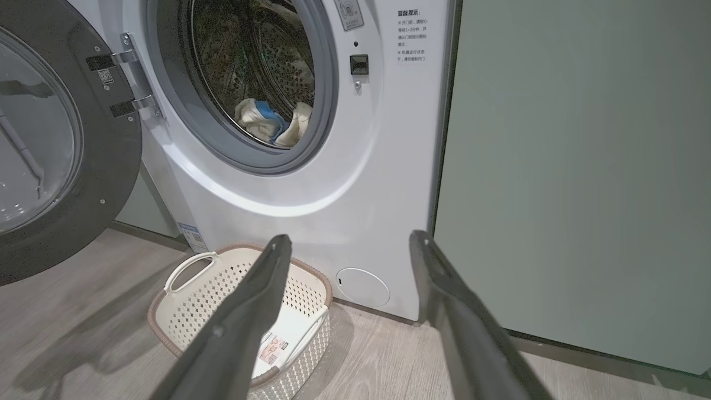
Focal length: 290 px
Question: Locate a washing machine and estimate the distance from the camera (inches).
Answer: <341, 187>, 17.5 in

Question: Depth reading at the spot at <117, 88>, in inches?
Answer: 17.3 in

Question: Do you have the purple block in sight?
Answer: no

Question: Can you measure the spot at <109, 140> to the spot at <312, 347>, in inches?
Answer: 18.2 in

